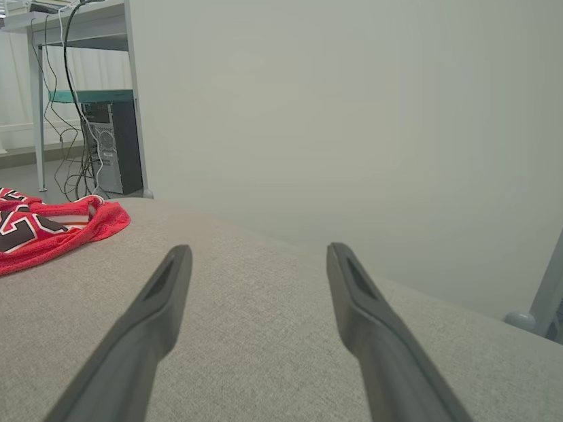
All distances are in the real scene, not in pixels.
- What is the distance between point (210, 325) and point (393, 343), measured point to point?
- 20.2 cm
- Find the depth of point (300, 236).
- 71.7 cm
- How far is point (410, 399) from where the picture was taken?
- 6.3 cm
- what is distance between point (549, 73) and point (289, 403)
- 49.9 cm
- depth of point (210, 325) relative to point (289, 403), how much more
- 5.5 cm
